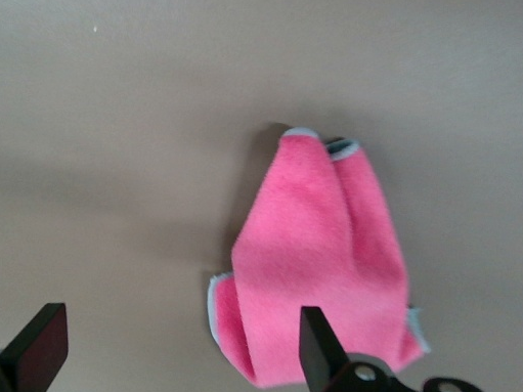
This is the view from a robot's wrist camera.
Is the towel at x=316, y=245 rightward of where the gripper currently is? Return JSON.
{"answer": true}

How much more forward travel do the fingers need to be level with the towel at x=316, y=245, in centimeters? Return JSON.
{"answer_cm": 10.0}

